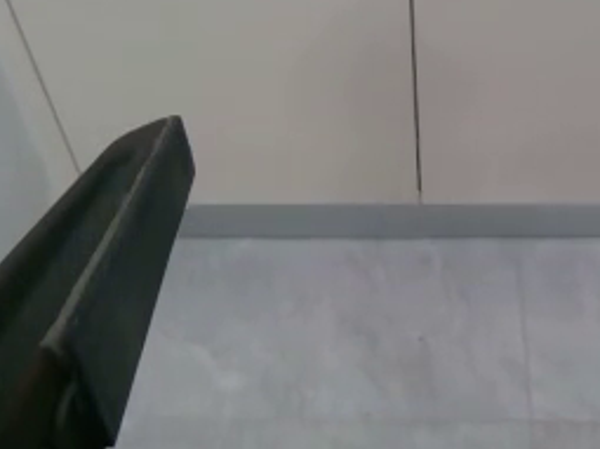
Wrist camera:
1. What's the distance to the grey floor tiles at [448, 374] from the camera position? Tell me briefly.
Looks like 897 mm.
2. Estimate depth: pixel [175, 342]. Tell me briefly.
Depth: 985 mm.
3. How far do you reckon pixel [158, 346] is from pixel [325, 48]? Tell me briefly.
Close to 425 mm.
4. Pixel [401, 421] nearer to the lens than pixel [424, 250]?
yes
